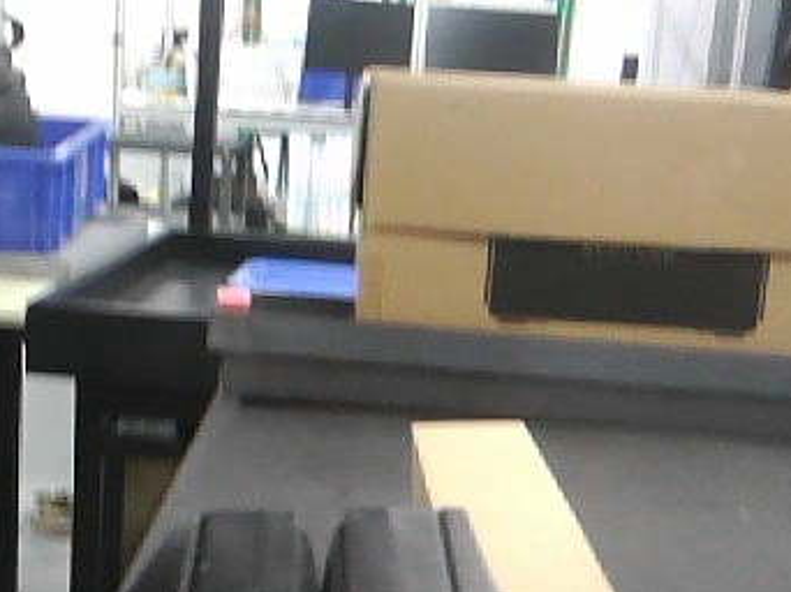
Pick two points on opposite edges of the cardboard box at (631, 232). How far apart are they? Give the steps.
Actual size ≈ 22.7 cm
Edges: (623, 341), (643, 88)
Size in pixels = √((643 − 623)² + (341 − 88)²) = 254 px
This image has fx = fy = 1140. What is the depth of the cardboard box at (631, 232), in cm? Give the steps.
Distance from the camera = focal length × actual size ÷ size in pixels = 1140 × 22.7 ÷ 254 = 101.9 cm
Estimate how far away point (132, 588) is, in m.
0.101
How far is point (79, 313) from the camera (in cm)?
149.1
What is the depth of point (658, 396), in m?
1.011
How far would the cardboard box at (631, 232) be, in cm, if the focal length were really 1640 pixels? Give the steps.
Distance from the camera = focal length × actual size ÷ size in pixels = 1640 × 22.7 ÷ 254 = 146.6 cm
